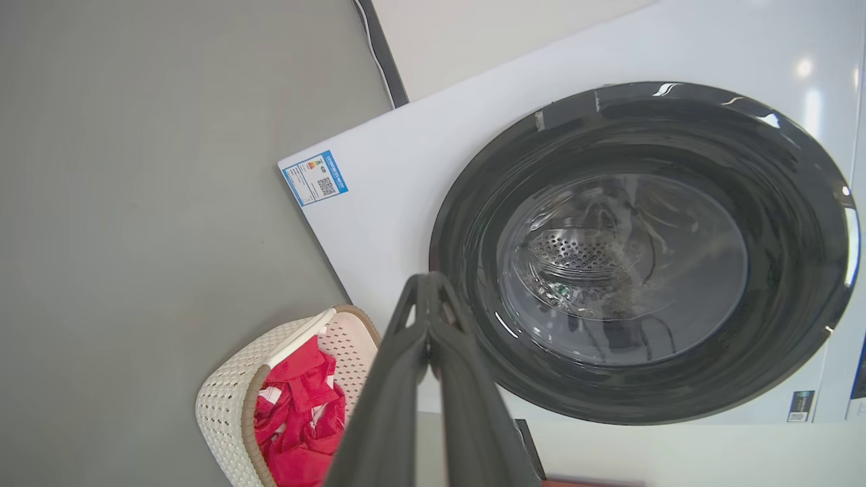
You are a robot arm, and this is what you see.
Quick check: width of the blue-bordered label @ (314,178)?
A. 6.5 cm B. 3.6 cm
A

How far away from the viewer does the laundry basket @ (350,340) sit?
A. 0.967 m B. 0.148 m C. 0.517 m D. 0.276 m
C

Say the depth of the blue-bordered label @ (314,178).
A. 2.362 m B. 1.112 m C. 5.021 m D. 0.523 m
D

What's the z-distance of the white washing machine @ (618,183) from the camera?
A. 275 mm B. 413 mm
B

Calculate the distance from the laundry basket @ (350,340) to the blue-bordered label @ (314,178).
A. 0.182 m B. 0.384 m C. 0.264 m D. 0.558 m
C

